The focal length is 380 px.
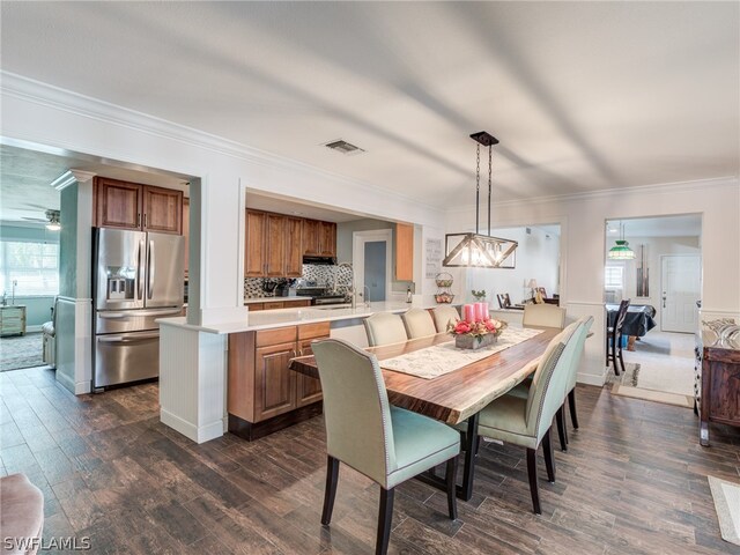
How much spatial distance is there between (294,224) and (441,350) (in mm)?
4269

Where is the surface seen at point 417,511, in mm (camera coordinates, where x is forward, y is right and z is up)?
(2084, 266, -1296)

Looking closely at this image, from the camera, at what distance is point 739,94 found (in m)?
2.11

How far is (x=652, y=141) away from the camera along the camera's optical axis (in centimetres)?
287

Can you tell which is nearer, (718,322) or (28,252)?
(718,322)

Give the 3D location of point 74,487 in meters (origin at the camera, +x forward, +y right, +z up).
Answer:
(2.28, -1.79, -1.27)

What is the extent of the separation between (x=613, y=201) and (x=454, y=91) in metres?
3.37

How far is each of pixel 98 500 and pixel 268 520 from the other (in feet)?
3.37

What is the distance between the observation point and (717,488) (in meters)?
2.33

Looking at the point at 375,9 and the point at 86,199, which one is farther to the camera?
the point at 86,199

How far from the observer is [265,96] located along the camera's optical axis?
2.23 metres

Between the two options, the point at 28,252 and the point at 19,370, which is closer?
the point at 19,370

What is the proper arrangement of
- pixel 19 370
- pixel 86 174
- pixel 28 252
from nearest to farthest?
1. pixel 86 174
2. pixel 19 370
3. pixel 28 252

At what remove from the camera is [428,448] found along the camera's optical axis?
72.2 inches

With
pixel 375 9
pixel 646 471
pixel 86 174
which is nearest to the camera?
pixel 375 9

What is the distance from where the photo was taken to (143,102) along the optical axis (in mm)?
2312

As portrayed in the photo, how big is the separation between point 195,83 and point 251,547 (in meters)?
2.41

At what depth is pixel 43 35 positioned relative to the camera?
1.67m

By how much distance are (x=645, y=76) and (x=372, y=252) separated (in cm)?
481

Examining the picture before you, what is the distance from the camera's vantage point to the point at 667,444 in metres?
2.95

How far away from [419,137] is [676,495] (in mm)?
2838

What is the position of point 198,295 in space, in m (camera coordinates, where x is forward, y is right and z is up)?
(2.94, -1.34, -0.14)

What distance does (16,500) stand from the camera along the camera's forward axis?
1.17 meters
